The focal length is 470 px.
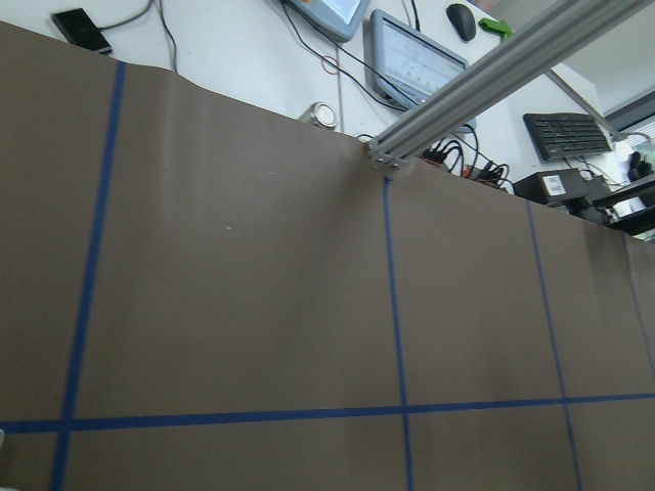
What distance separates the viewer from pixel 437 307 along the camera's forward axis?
0.678 meters

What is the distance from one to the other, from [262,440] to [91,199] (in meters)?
0.300

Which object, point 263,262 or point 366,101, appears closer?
point 263,262

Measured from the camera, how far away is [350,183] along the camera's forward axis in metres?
0.671

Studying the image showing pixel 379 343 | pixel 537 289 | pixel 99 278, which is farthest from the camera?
pixel 537 289

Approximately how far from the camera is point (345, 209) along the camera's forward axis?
2.134ft

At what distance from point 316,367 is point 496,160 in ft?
2.355

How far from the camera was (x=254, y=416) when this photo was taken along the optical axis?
49.2 cm

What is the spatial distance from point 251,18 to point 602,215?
840mm

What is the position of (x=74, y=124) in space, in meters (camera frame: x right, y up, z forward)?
(-0.265, 0.129, 0.497)

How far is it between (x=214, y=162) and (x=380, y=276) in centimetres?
26.1

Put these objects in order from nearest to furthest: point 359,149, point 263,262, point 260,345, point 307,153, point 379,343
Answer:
point 260,345
point 263,262
point 379,343
point 307,153
point 359,149

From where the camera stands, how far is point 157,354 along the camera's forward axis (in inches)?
18.22

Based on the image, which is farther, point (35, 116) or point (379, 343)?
point (379, 343)

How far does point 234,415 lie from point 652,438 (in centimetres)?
79.6

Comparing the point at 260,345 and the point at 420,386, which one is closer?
the point at 260,345

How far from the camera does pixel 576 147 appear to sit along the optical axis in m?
1.235

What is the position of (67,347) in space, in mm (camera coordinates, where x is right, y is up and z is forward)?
(-234, -90, 425)

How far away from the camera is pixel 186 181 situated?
1.777 ft

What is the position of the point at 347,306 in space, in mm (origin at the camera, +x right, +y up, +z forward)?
(25, -74, 598)

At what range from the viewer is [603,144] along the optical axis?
1.318 m

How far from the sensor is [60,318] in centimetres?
43.1

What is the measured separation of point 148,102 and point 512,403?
635 mm
